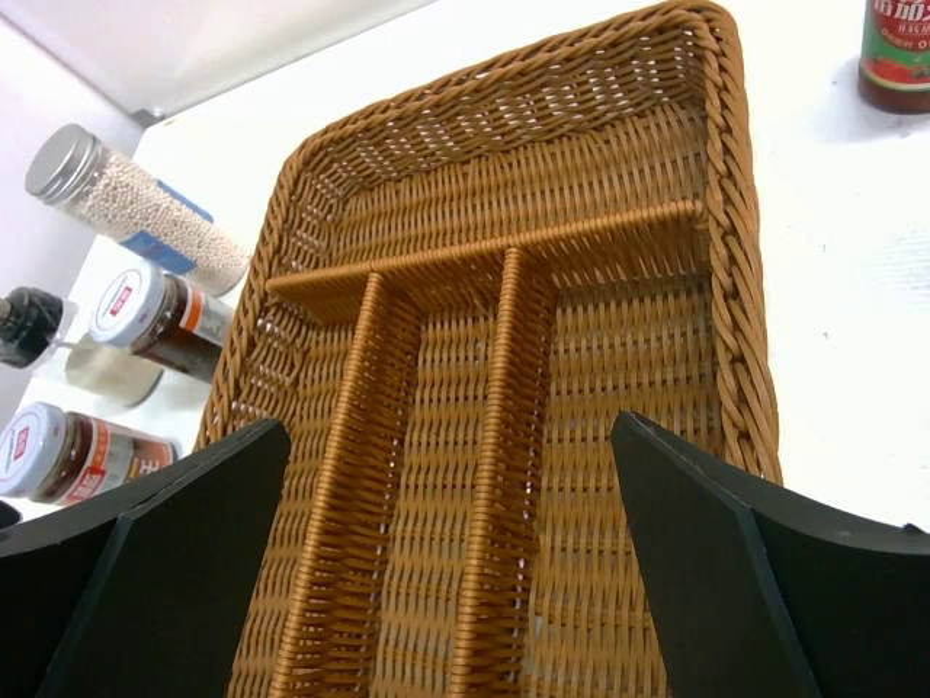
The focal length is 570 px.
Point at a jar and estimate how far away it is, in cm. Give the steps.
Pixel: (79, 175)
Edge pixels: (120, 243), (161, 182)
Span in pixels = √((161 - 120)² + (243 - 182)²) = 73 px
Physical span ≈ 5.3 cm
Distance from the camera = focal length × physical span / span in pixels = 570 × 5.3 / 73 = 41.4 cm
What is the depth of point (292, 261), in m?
0.384
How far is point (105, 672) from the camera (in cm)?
7.5
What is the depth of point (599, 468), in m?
0.263
